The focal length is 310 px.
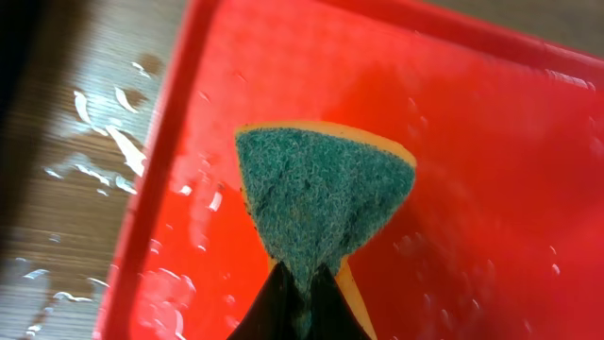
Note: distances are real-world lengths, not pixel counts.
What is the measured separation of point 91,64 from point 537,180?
0.334 meters

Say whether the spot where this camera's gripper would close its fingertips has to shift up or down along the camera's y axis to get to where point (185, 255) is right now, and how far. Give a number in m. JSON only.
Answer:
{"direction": "down", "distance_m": 0.021}

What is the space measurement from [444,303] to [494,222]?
0.231 ft

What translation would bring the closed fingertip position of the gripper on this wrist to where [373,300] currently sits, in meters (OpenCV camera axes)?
(0.050, 0.056, 0.116)

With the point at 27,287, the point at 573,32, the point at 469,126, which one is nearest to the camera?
the point at 27,287

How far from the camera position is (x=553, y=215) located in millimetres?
234

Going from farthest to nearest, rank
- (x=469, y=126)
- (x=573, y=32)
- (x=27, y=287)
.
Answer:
(x=573, y=32), (x=469, y=126), (x=27, y=287)

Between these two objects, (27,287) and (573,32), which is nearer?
(27,287)

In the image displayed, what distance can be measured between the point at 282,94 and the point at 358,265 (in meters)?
0.130

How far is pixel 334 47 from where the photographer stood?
8.74 inches

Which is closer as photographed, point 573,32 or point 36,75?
point 36,75

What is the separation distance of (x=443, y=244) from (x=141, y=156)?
0.717 ft

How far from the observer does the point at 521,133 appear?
236 millimetres

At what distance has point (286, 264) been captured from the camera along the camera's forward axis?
0.083 metres

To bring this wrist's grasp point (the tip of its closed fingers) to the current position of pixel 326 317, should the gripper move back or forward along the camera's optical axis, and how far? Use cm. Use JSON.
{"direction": "back", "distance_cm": 3.2}

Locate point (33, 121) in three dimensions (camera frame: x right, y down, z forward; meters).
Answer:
(-0.174, -0.032, 0.195)

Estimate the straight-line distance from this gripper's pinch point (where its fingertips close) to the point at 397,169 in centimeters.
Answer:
4.6

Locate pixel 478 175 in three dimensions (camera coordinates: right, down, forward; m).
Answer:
(0.131, 0.003, 0.229)

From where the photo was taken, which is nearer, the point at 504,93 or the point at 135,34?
the point at 135,34

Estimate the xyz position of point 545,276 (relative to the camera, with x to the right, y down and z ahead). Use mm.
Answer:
(183, 79, 229)

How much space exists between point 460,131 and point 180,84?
7.96 inches

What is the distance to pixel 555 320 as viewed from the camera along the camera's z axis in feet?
0.744

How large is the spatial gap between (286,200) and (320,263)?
0.064ft

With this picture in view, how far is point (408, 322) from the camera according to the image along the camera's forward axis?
8.38 inches

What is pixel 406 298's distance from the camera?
8.43 inches

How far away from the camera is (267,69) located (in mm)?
215

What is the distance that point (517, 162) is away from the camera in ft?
0.766
